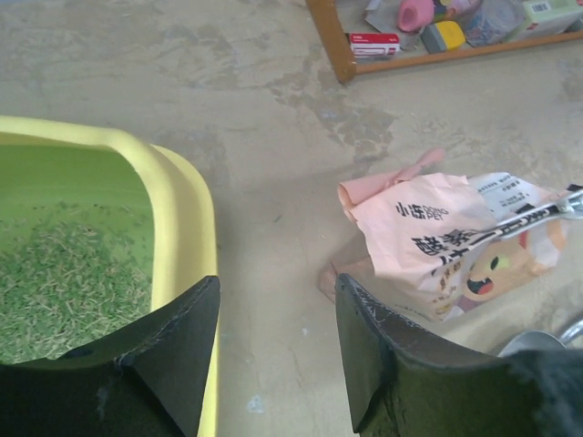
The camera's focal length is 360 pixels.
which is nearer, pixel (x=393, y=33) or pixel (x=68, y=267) Pixel (x=68, y=267) is nearer.
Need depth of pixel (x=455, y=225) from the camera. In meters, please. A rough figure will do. Roughly 0.30m.
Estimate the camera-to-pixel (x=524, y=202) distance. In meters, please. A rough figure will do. 0.35m.
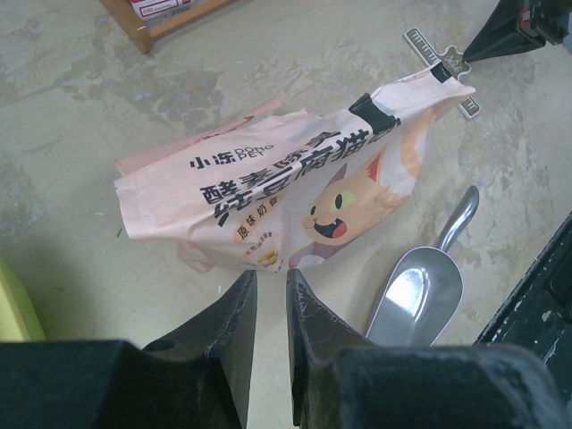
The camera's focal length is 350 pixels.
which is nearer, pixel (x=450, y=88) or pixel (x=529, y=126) Pixel (x=450, y=88) is nearer.
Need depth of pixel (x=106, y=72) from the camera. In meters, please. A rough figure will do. Roughly 0.38m.
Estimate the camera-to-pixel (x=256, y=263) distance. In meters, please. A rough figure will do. 0.25m.
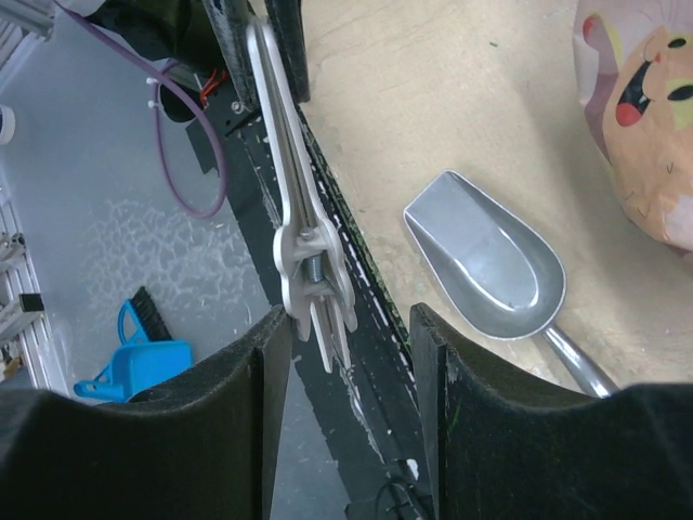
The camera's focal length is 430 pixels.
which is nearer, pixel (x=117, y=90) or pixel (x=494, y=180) Pixel (x=494, y=180) is nearer.
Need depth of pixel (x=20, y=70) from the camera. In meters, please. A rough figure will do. Roughly 0.68m.
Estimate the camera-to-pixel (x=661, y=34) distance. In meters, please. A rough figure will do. 0.21m.
